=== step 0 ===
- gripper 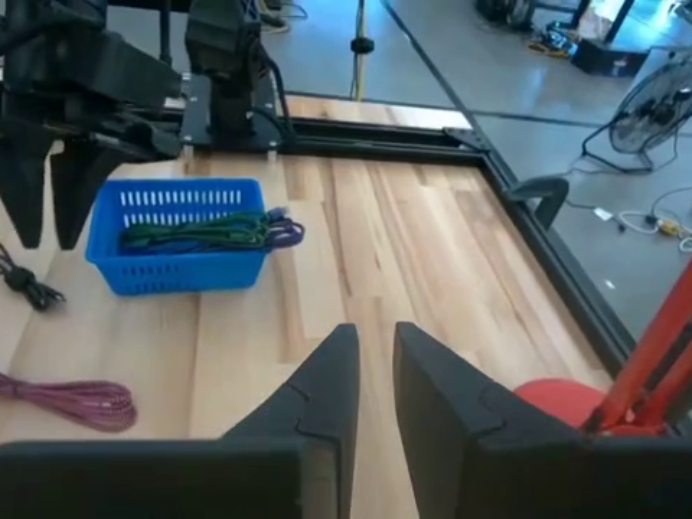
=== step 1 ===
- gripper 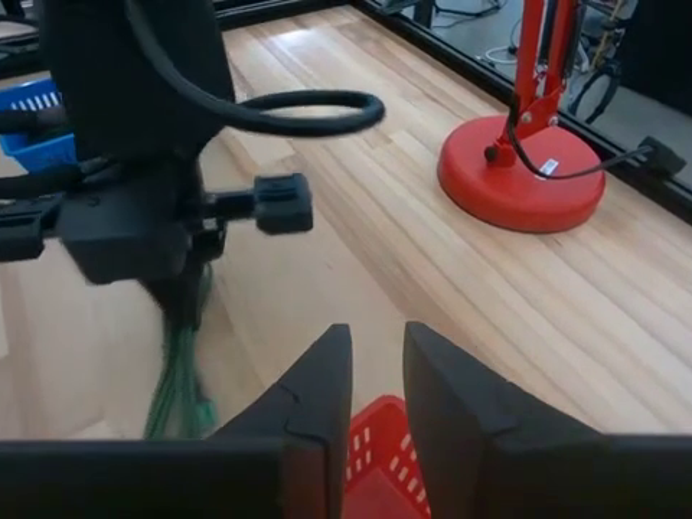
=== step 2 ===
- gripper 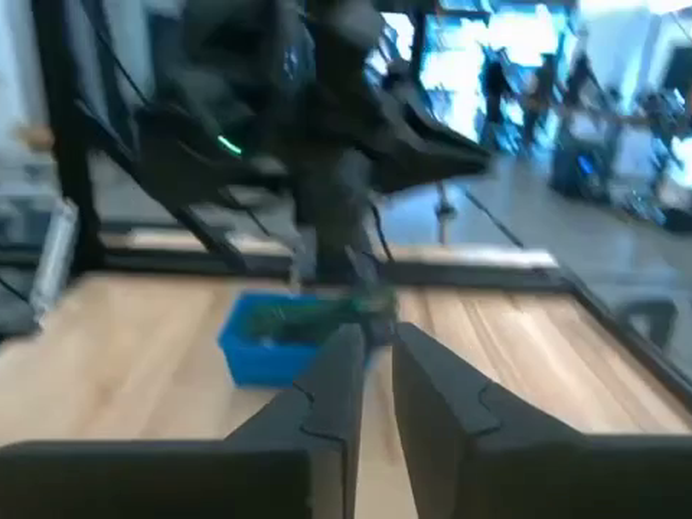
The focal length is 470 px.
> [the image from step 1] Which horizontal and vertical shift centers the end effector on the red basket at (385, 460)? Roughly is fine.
right: 2 cm / down: 13 cm
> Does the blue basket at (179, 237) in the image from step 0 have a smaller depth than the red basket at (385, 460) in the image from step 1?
no
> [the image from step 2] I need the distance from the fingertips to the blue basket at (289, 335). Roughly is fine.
~36 cm
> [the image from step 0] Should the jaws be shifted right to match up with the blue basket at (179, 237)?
no
